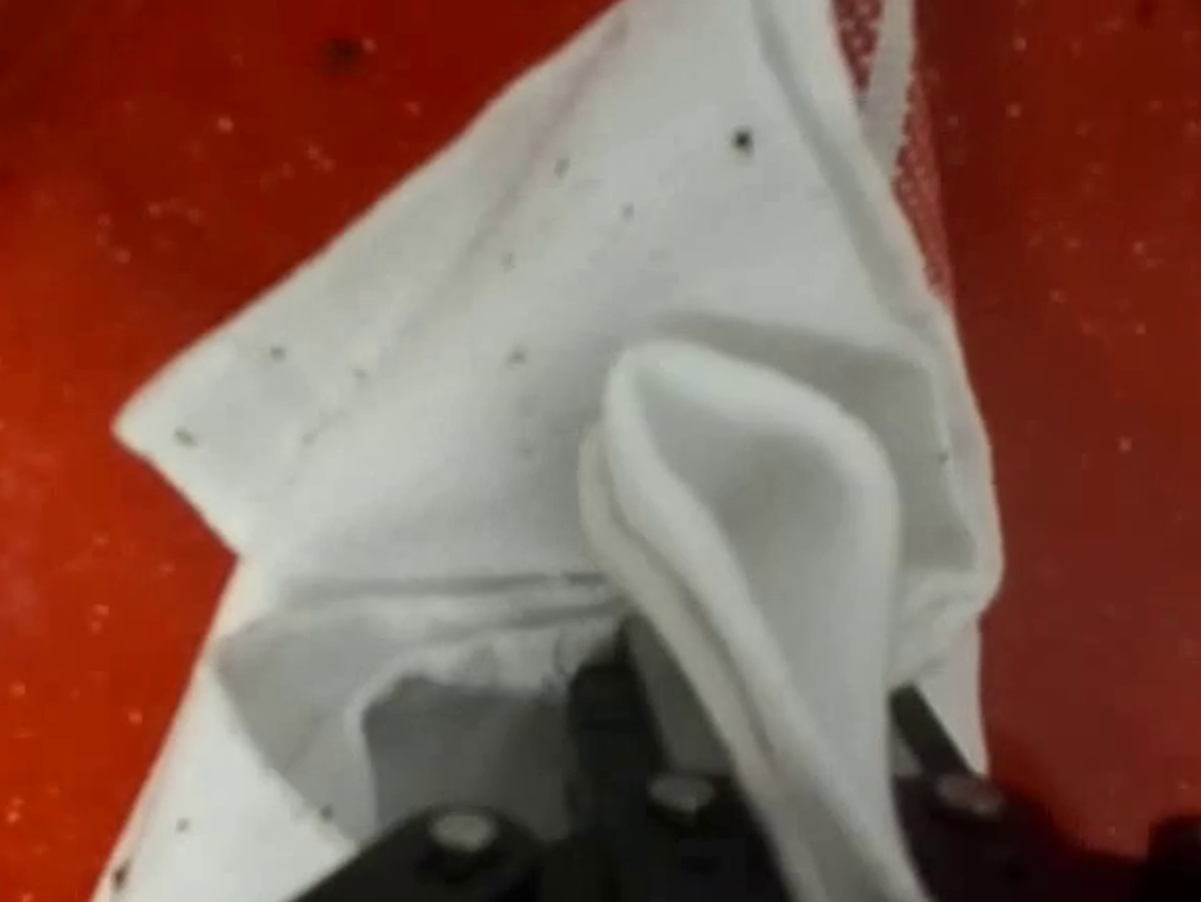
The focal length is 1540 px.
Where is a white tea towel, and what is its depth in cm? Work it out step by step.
Pixel: (587, 403)
Edge pixels: (167, 477), (987, 461)
Apparent size = sqrt((987 - 167)^2 + (477 - 461)^2) = 820 px
Actual size ≈ 8.3 cm
Distance = focal length * actual size / apparent size = 1540 * 8.3 / 820 = 15.6 cm
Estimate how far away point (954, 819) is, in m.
0.127
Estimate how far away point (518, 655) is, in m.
0.152
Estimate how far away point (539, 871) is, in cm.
11.8
